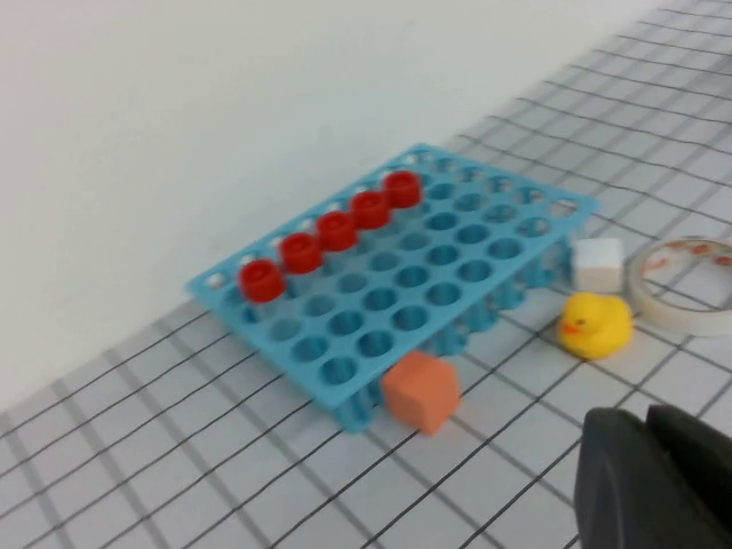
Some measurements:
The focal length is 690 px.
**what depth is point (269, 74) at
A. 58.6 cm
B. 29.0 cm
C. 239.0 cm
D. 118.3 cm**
A.

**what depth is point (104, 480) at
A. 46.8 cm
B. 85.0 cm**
A.

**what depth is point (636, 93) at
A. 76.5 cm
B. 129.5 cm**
A.

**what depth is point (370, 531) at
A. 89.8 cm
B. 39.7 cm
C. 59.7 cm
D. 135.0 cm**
B.

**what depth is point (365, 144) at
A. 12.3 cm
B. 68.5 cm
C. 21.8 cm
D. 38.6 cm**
B.

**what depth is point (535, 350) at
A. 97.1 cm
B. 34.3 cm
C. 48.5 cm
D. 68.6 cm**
C.

